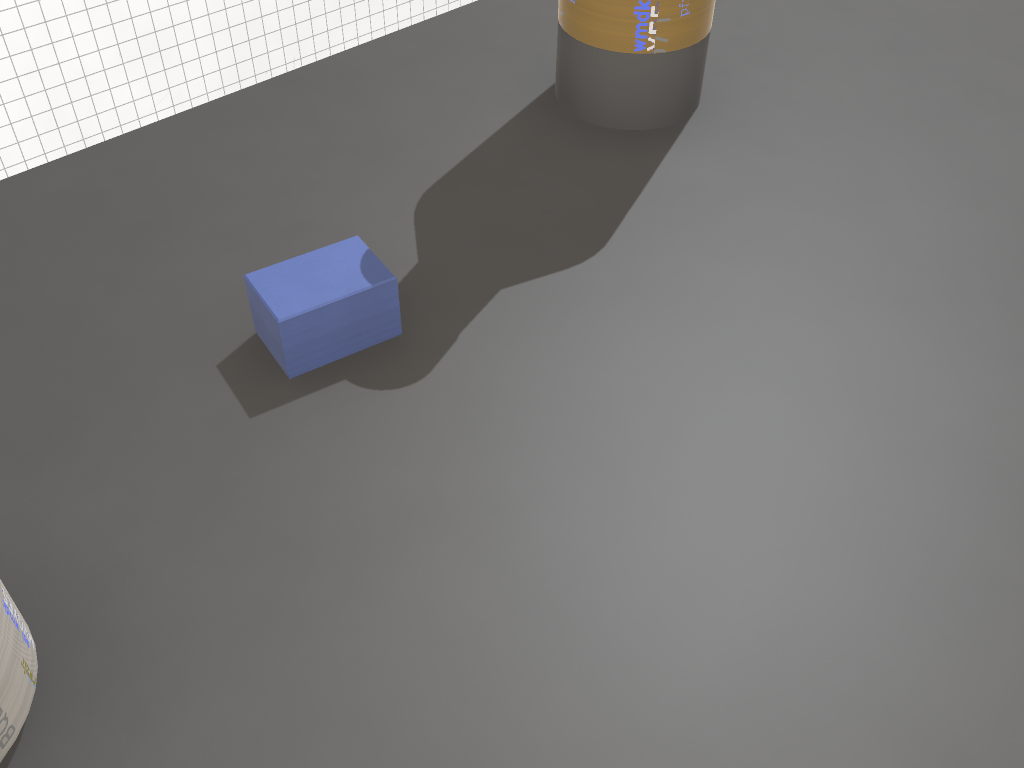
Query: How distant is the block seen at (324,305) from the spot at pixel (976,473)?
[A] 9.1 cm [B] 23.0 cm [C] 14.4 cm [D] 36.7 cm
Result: B
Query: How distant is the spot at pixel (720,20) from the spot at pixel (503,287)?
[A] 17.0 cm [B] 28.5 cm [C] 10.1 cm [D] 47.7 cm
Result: B
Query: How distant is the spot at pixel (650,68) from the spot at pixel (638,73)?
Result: 0.6 cm
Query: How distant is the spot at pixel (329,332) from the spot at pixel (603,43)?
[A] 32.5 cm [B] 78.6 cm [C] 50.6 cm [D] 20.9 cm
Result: D
